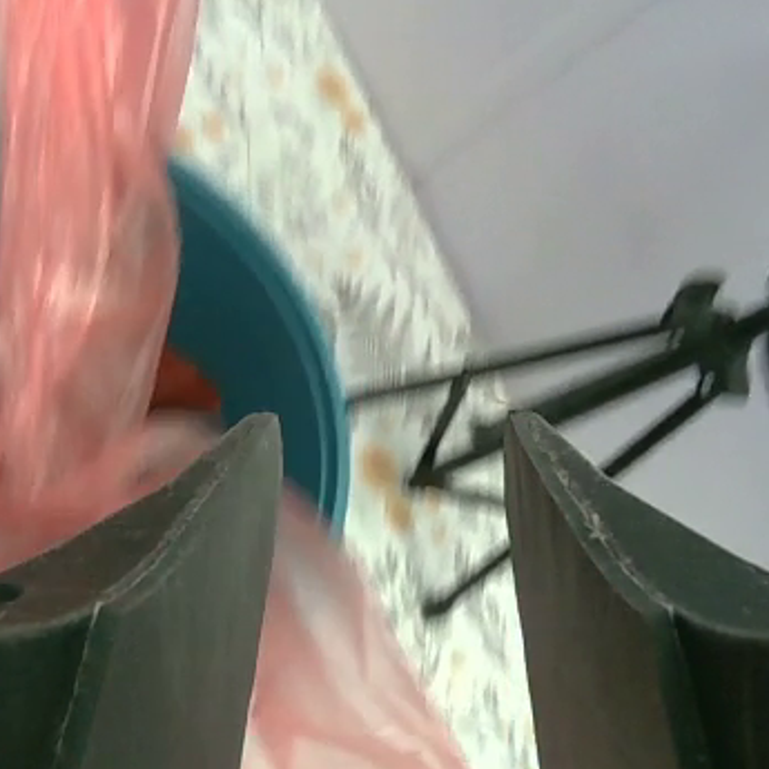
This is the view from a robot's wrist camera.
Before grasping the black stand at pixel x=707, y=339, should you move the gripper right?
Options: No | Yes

Yes

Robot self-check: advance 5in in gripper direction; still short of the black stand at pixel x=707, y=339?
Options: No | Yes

Yes

